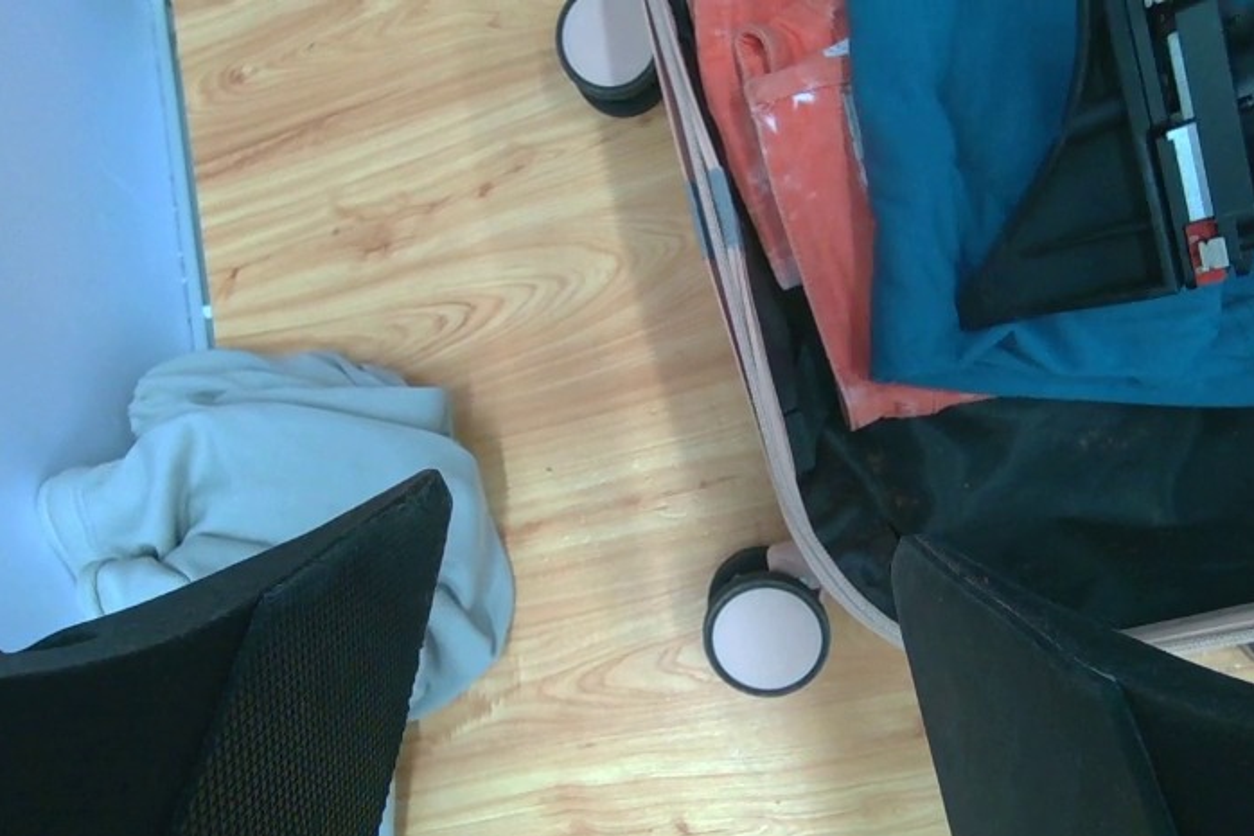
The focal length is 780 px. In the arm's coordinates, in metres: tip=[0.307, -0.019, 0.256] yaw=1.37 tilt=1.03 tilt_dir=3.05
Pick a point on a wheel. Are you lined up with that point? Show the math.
Wheel: at (766, 615)
Where the gripper would land, going straight down: (755, 548)
Error right in the image ≈ 0.007 m
Error up in the image ≈ -0.028 m
Image right, in the arm's axes = (cos(yaw), sin(yaw)) = (cos(1.37), sin(1.37)) = (0.199, 0.980)
Image up, in the arm's axes = (-sin(yaw), cos(yaw)) = (-0.980, 0.199)
Move = error right · image right + error up · image up = 0.007 · (0.199, 0.980) + (-0.028) · (-0.980, 0.199) = (0.029, 0.001) m
Goal = tip + move = (0.307, -0.019) + (0.029, 0.001) = (0.336, -0.018) m
Length of the move = √(0.029² + 0.001²) = 0.029 m
Lined up (within 0.02 m)? 0.029 ≥ 0.02, so no
